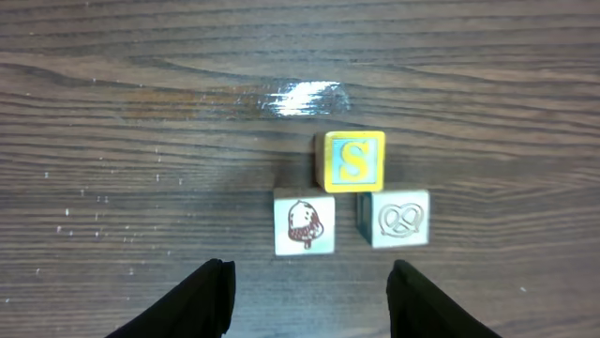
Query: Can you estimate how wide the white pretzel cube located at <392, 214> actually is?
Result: 3.8 centimeters
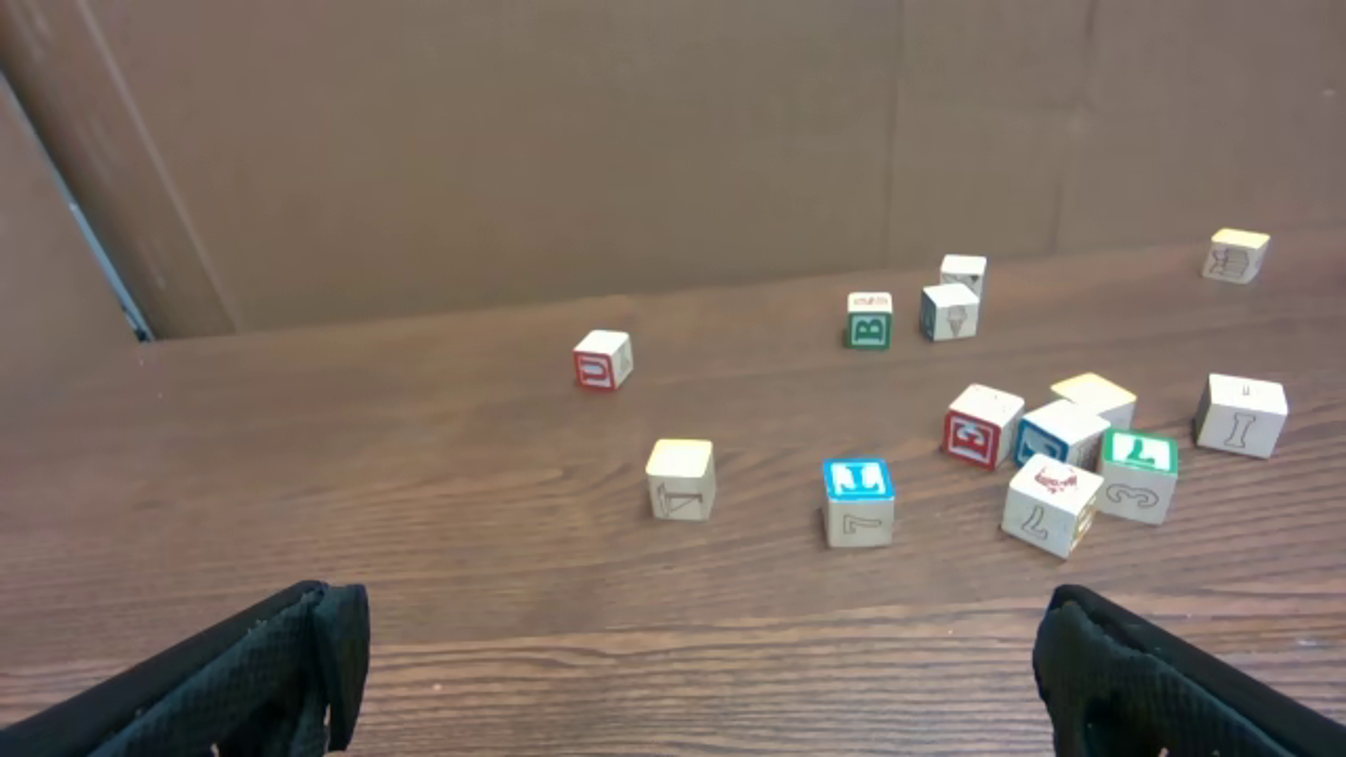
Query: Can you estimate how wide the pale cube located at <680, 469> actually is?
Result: 3.2 centimeters
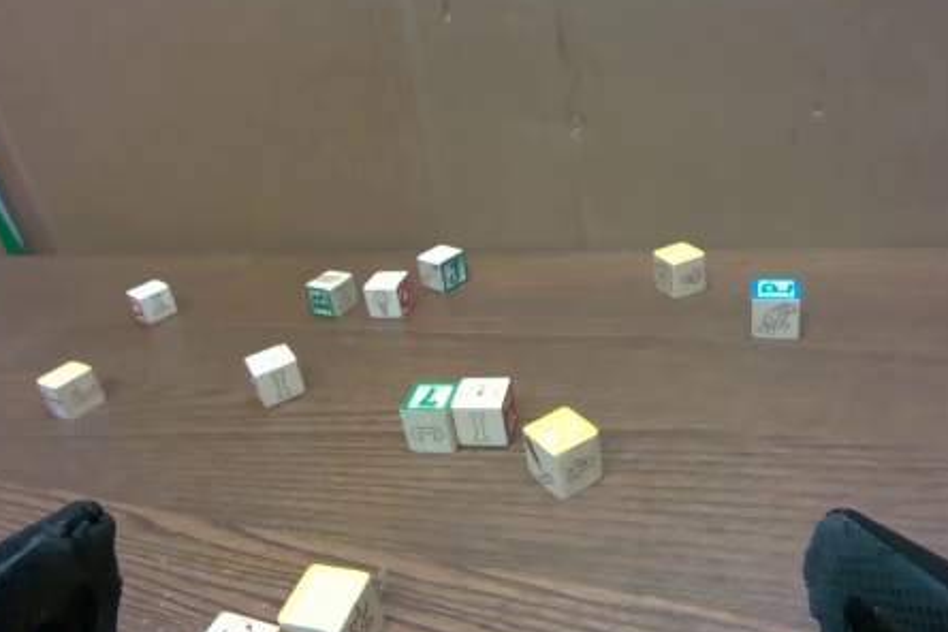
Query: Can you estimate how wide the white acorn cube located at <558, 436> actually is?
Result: 4.1 centimeters
